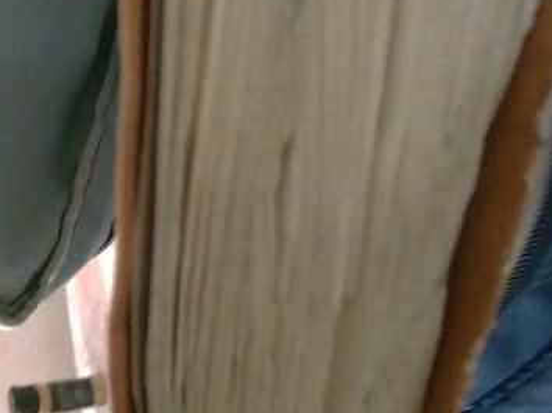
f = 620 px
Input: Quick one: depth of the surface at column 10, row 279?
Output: It's 21.2 cm away.
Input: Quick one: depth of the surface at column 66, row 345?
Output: It's 85.4 cm away.
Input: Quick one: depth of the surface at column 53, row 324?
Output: It's 85.3 cm away.
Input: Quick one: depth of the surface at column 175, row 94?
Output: It's 5.3 cm away.
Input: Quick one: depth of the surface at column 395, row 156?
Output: It's 5.5 cm away.
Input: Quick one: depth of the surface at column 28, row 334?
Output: It's 83.1 cm away.
